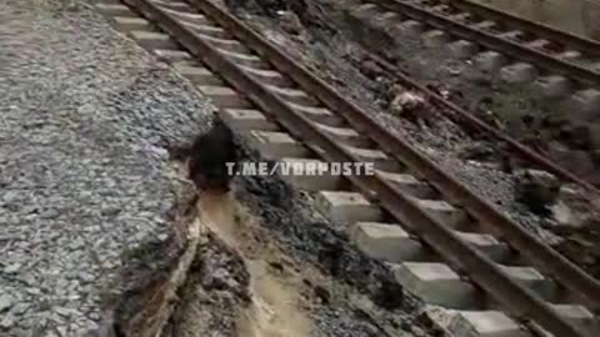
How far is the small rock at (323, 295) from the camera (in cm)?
470.7
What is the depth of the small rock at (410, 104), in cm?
739.5
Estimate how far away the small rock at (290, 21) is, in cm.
826.6
